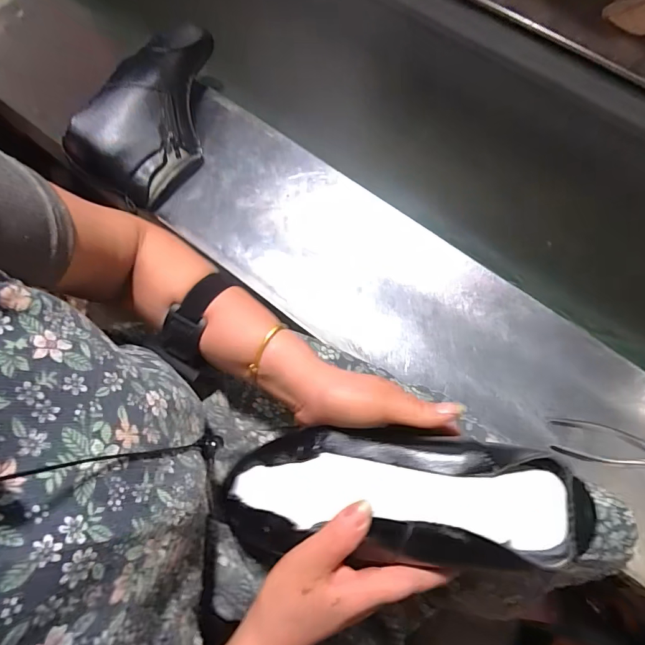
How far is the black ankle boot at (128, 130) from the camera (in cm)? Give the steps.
Edge pixels: (211, 34), (83, 175)
Physical span ≈ 27.0 cm
Span in pixels = √((211 − 83)² + (175 − 34)²) = 190 px
Focal length ≈ 420 px
Depth = focal length × physical span / span in pixels = 420 × 27.0 / 190 = 59.7 cm
